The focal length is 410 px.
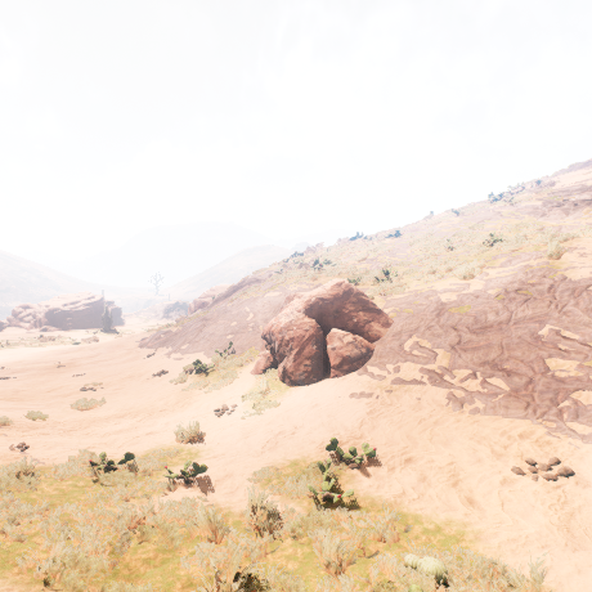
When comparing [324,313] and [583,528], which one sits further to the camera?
[324,313]

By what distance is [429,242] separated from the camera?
65.7 ft

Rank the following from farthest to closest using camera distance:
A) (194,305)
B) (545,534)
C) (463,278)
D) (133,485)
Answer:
(194,305) → (463,278) → (133,485) → (545,534)

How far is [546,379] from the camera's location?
8.41 m

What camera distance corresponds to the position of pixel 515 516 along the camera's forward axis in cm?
540

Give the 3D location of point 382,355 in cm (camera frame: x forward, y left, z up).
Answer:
(1132, -229, -168)

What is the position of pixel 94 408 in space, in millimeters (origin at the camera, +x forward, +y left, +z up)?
(11418, 5995, -3368)

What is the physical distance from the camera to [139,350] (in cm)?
2411

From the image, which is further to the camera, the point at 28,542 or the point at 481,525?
the point at 481,525

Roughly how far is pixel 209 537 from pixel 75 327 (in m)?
55.1

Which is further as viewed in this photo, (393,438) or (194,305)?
(194,305)

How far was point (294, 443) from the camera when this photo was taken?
26.3 ft

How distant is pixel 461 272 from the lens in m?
13.5

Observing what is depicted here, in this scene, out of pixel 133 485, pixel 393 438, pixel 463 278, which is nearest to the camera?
pixel 133 485

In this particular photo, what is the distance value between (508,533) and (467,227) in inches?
690

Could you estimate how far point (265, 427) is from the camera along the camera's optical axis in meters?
8.98

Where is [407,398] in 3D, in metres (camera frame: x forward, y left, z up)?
(9.21, -2.41, -2.31)

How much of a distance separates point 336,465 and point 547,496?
299 centimetres

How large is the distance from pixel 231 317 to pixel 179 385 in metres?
6.00

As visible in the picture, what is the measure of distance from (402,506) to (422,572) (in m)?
1.65

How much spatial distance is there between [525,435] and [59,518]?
7.40 metres

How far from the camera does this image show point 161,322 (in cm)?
6229

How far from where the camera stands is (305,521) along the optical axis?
5.20 metres
